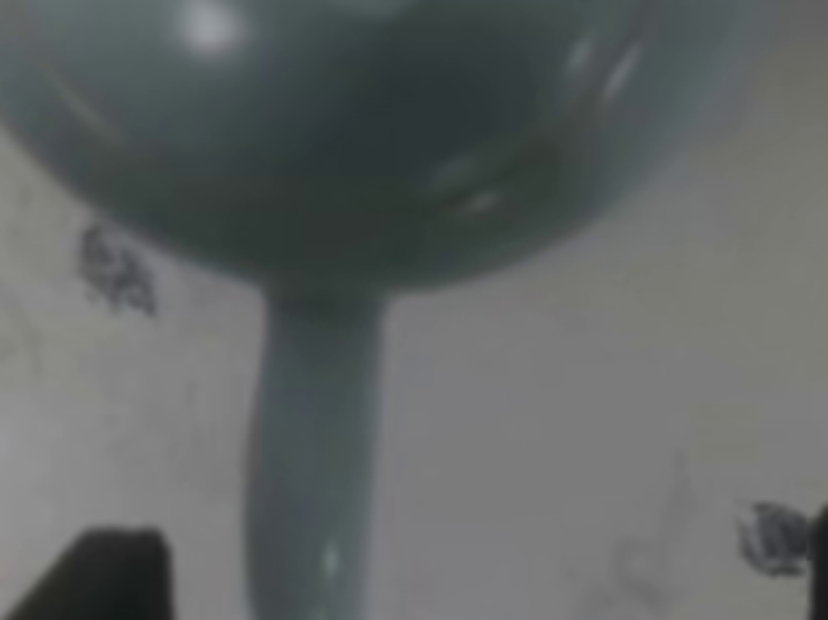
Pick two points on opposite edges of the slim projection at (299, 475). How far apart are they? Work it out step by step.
Real size ≈ 1.6 cm
Edges: (244, 471), (371, 482)
Size in the image = √((371 - 244)² + (482 - 471)²) = 127 px
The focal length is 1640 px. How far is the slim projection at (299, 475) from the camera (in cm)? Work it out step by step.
Depth = focal length × real size / size in the image = 1640 × 1.6 / 127 = 20.7 cm
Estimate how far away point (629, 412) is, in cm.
19.7
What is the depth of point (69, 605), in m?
0.10
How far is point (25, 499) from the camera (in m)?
0.20
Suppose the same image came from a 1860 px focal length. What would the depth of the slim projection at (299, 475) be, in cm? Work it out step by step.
Depth = focal length × real size / size in the image = 1860 × 1.6 / 127 = 23.4 cm
